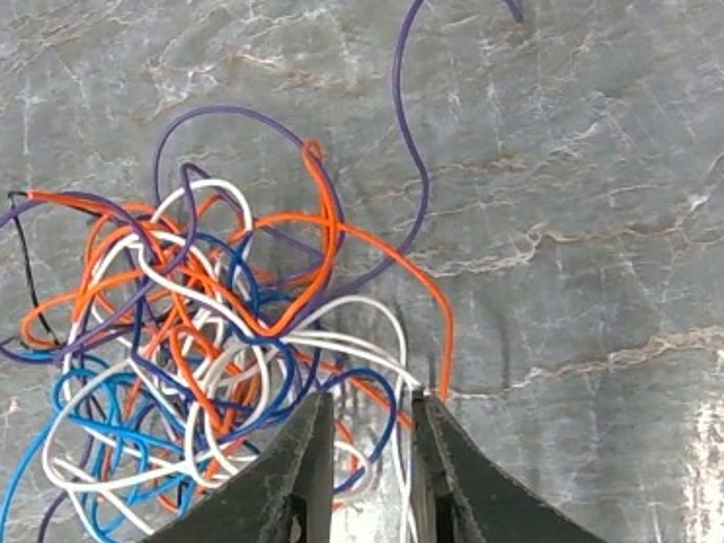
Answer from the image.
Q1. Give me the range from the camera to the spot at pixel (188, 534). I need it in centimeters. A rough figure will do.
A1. Somewhere near 8cm.

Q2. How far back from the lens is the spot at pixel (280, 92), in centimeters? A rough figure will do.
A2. Around 27cm.

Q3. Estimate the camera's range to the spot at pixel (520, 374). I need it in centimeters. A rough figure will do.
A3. 23cm or so.

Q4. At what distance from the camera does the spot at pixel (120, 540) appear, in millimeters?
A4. It's about 270mm away.

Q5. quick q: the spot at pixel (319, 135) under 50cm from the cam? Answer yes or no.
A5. Yes

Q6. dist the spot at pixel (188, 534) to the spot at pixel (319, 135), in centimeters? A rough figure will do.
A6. About 20cm apart.

